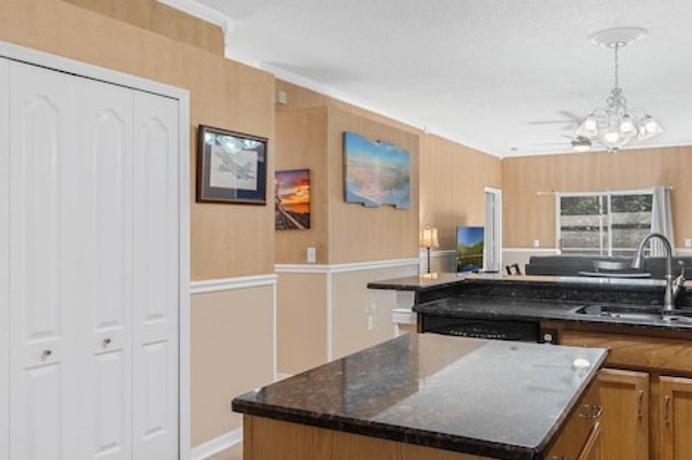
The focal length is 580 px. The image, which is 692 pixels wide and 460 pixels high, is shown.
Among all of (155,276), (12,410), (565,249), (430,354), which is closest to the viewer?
(430,354)

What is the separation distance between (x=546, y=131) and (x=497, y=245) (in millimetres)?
3051

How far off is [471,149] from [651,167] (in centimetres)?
324

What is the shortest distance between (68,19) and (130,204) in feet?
3.01

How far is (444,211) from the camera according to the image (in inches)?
329

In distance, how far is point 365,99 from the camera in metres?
6.42

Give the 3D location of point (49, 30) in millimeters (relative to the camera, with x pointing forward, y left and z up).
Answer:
(2773, 1343, 912)

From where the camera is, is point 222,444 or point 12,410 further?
point 222,444

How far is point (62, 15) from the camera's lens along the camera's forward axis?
9.29 ft

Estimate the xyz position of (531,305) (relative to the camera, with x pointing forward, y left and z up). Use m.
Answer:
(3.01, -0.98, -0.40)

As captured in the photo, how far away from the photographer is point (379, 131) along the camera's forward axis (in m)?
5.72

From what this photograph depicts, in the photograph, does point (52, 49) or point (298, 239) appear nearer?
point (52, 49)

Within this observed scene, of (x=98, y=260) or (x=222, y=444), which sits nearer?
(x=98, y=260)

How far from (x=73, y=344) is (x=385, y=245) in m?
3.42

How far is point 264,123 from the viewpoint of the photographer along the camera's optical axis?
3.99 metres

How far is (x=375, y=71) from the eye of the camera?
5287 mm

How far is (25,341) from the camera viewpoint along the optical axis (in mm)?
2693

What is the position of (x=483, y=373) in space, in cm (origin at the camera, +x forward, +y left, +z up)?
(157, -37, -39)

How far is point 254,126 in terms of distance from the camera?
3.92 meters

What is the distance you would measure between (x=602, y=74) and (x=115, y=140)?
426 centimetres

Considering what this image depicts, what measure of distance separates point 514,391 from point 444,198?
281 inches

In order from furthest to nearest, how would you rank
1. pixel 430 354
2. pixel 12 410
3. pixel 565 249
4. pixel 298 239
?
pixel 565 249 > pixel 298 239 > pixel 12 410 > pixel 430 354

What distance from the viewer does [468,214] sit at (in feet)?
30.4
